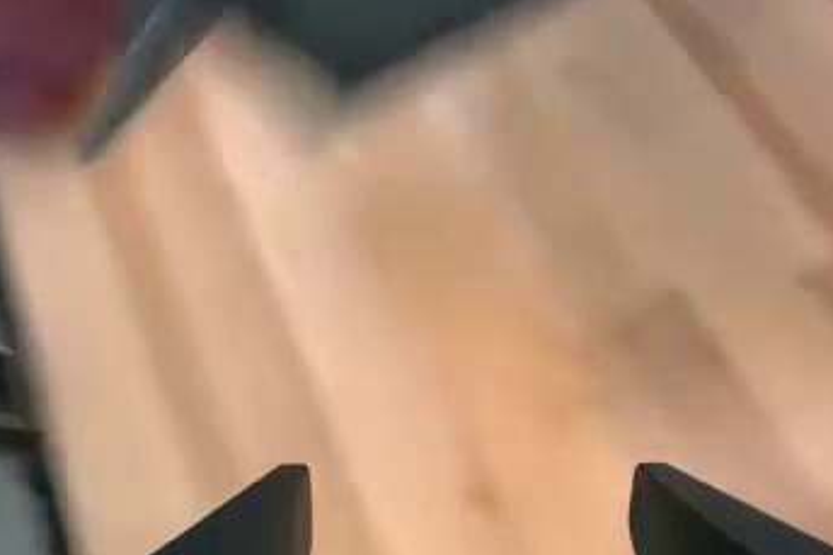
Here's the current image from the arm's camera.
Which side of the fingers is the cloth near [6, 37] on, and how far over? Tell me briefly.
21.8 cm left to line up with the cloth near [6, 37].

To aim straight at the cloth near [6, 37], how far up or down in the gripper frame should the gripper travel? Tell me briefly.
Should be 7.8 cm up.

